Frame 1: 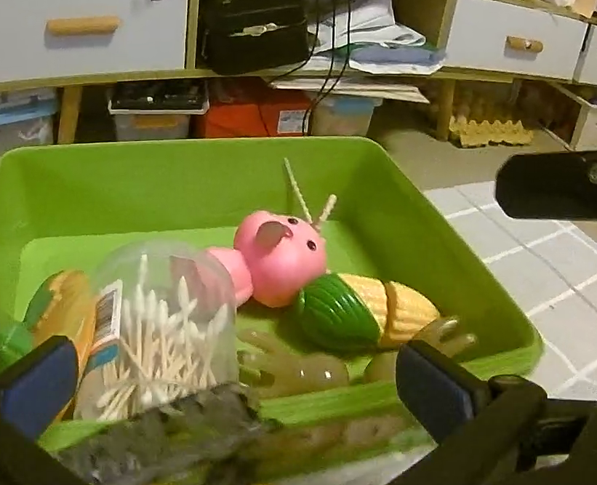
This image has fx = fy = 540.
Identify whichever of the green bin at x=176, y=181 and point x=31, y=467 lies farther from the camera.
It would be the green bin at x=176, y=181.
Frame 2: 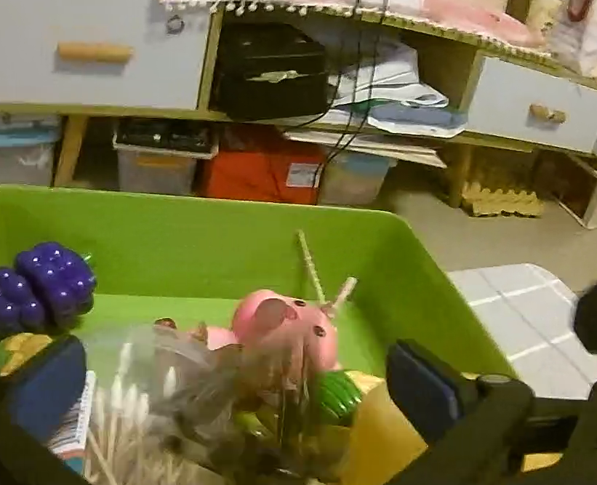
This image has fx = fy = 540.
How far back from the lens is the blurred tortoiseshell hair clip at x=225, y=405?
7.5 inches.
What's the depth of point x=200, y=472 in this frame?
Roughly 6.9 inches.
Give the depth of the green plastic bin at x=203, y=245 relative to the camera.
11.9 inches from the camera.
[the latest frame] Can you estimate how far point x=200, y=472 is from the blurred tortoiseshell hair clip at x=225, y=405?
My estimate is 1.1 inches.
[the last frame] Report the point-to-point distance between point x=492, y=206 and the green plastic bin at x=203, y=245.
About 44.0 inches.
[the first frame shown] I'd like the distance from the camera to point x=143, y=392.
It's roughly 7.4 inches from the lens.
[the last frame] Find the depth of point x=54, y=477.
Roughly 2.5 inches.
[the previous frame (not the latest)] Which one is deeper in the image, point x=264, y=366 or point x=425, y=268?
Point x=425, y=268 is farther.
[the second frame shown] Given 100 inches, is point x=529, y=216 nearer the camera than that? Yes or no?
yes
